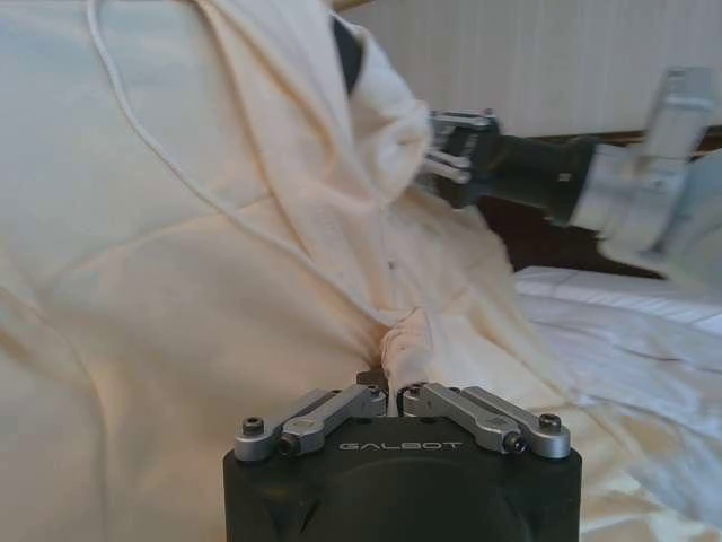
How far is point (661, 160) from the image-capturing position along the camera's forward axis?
276 mm

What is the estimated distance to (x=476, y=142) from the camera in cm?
35.3

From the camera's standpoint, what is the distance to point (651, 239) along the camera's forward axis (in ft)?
0.989

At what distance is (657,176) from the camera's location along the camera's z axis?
0.281 meters

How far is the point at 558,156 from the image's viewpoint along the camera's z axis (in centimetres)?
32.3
